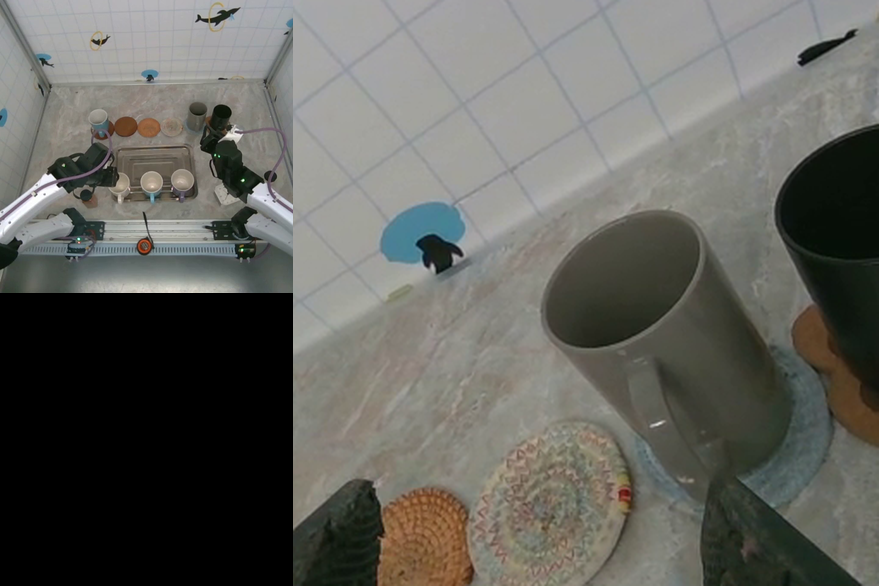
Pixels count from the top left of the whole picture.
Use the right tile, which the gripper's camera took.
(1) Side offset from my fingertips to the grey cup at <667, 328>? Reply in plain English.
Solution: The left-right offset of the grey cup at <667, 328> with respect to the end effector is 5.1 cm to the right.
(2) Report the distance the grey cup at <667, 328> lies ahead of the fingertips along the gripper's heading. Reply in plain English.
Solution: The grey cup at <667, 328> lies ahead of the gripper tips, along the gripper axis, by 15.6 cm.
